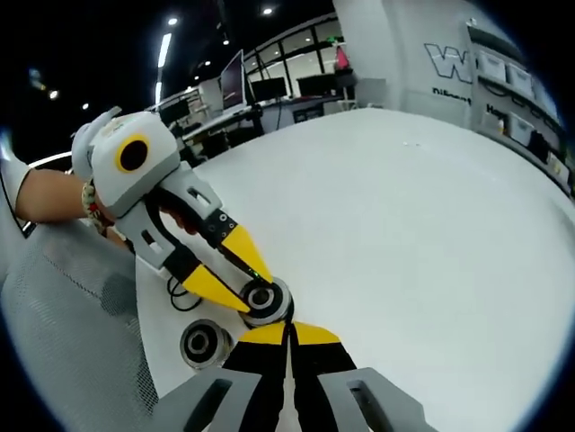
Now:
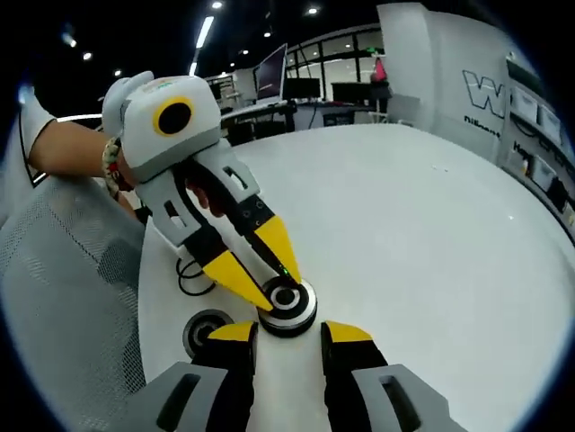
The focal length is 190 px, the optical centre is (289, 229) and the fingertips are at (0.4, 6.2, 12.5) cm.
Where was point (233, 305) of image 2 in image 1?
[219, 313]
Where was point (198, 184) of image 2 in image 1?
[170, 207]
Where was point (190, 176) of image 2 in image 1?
[162, 203]
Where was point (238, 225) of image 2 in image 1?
[209, 239]
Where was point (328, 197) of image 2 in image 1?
[296, 195]
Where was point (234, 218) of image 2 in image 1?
[204, 233]
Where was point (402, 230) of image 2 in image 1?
[373, 214]
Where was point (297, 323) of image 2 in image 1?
[275, 319]
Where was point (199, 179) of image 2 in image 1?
[169, 204]
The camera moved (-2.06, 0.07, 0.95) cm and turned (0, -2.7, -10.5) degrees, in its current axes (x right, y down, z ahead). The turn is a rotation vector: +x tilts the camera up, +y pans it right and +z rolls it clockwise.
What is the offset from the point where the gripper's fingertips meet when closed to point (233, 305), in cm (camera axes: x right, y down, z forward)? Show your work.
Same point in image 1: (219, 313)
Lens distortion: too large to triangulate
Depth: about 13.9 cm
Right of the camera: about -4.5 cm
Down from the camera: about 6.1 cm
Offset = (right, down, depth) - fingertips = (-4.5, 6.1, 13.9) - (0.4, 6.2, 12.5) = (-4.9, -0.1, 1.4) cm
Between the fingers? maybe
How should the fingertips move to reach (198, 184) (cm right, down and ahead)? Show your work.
Same point in image 1: (170, 207)
Lens distortion: too large to triangulate
Depth: about 14.7 cm
Right of the camera: about -7.9 cm
Down from the camera: about -3.9 cm
Offset = (right, down, depth) - fingertips = (-7.9, -3.9, 14.7) - (0.4, 6.2, 12.5) = (-8.3, -10.1, 2.2) cm
Between the fingers? no
